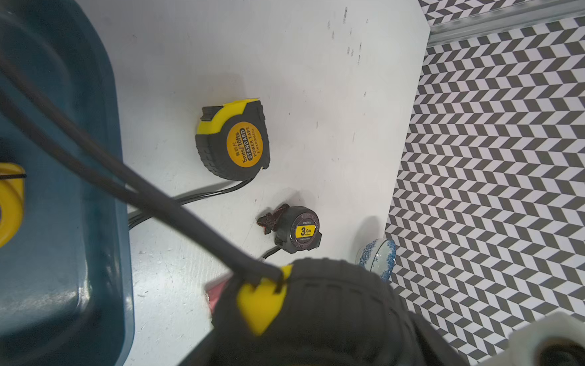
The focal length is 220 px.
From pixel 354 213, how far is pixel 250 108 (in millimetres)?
360

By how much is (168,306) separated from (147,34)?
0.251m

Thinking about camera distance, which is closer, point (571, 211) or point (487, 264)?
point (571, 211)

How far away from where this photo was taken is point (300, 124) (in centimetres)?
34.0

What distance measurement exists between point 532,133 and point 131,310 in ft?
2.384

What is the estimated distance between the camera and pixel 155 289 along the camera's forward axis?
241 millimetres

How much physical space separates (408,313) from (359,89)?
420 millimetres

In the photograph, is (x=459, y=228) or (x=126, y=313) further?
(x=459, y=228)

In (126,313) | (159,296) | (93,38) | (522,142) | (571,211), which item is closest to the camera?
(93,38)

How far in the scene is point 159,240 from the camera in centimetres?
23.5

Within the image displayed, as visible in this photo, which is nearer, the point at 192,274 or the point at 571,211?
the point at 192,274

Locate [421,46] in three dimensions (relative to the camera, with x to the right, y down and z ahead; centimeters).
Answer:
(35.0, -34.6, 59.3)

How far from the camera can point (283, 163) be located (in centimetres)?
33.0

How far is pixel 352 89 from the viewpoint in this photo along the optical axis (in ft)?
1.351

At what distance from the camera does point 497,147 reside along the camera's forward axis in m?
0.496

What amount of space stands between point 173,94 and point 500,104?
668 mm

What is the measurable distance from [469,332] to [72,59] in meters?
0.801

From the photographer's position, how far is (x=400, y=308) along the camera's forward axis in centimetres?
7.5

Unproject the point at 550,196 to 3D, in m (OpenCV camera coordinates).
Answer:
(0.541, 0.025, 0.429)

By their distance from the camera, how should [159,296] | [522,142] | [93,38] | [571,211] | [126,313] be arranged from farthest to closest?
[522,142]
[571,211]
[159,296]
[126,313]
[93,38]

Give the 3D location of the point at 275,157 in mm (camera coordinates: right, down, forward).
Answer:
(-22, -33, 317)

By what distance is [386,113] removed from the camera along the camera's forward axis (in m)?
0.532

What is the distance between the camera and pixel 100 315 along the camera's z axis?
0.184 metres
